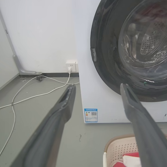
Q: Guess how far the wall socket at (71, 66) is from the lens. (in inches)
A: 45.8 inches
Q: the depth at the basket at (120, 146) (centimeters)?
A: 46.5 centimeters
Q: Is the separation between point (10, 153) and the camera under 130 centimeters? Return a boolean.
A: True
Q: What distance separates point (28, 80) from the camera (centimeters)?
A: 125.9 centimeters
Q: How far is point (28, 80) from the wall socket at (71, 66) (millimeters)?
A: 477 millimeters
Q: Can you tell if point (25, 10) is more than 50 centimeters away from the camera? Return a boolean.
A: True
